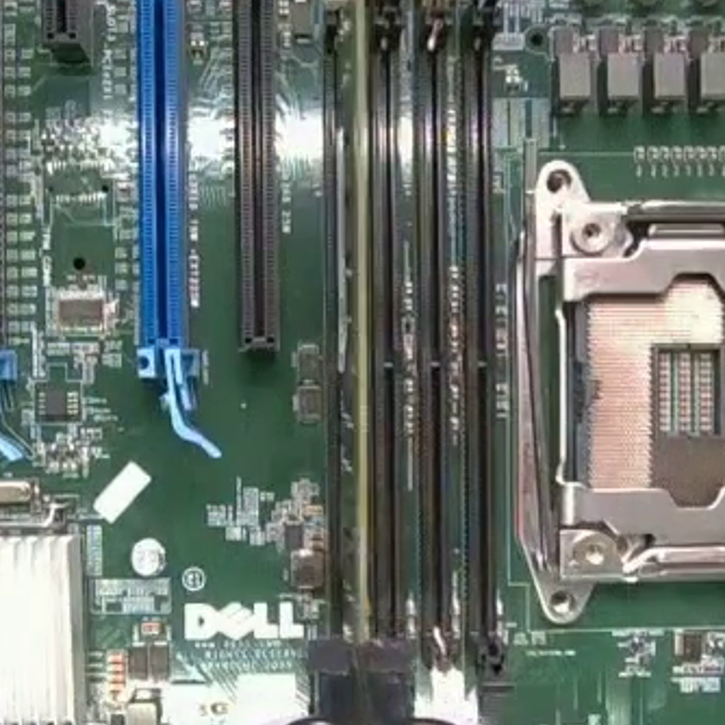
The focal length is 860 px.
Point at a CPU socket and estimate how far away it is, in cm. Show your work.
Location: (687, 324)
Endpoints: (683, 202), (689, 580)
Apparent size = √((689 - 683)² + (580 - 202)²) = 378 px
Physical size ≈ 8.3 cm
Depth = focal length · physical size / apparent size = 860 · 8.3 / 378 = 18.9 cm
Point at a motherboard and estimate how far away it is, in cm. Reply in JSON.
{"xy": [339, 252], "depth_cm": 19.0}
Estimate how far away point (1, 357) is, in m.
0.184
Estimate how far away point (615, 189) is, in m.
0.192
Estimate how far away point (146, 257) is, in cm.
18.2
